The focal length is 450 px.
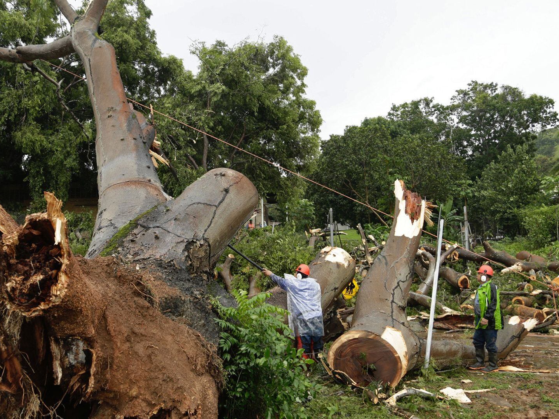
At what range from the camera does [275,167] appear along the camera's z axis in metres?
17.8

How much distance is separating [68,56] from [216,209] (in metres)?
13.4

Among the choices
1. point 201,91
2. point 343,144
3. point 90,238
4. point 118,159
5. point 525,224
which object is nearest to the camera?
point 118,159

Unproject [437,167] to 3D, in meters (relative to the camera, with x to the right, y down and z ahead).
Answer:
(7.29, -1.94, 21.30)

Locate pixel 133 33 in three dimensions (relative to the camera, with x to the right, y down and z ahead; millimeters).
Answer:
(-4953, -5958, 15194)

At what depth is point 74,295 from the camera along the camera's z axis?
1737 mm

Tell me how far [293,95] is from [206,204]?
15.6 metres

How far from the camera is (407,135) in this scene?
84.7 feet

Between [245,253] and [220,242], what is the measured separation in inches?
204

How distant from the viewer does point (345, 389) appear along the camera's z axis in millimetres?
4473

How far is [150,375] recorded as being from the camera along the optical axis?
2.21m

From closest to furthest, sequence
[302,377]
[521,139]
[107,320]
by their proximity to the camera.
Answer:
[107,320] < [302,377] < [521,139]

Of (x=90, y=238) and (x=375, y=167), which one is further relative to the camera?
(x=375, y=167)

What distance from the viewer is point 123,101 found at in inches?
176

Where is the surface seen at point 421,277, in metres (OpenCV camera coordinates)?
(3.24, 1.55, 10.51)

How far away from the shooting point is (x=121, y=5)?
15.1m

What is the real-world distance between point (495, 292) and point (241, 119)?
12762 millimetres

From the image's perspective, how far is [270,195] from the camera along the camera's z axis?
2437cm

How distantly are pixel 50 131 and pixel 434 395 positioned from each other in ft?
43.3

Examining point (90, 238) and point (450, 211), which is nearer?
point (90, 238)

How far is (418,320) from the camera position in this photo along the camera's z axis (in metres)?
8.65

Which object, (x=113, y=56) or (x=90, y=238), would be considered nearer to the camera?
(x=113, y=56)

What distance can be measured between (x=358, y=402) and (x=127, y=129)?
130 inches
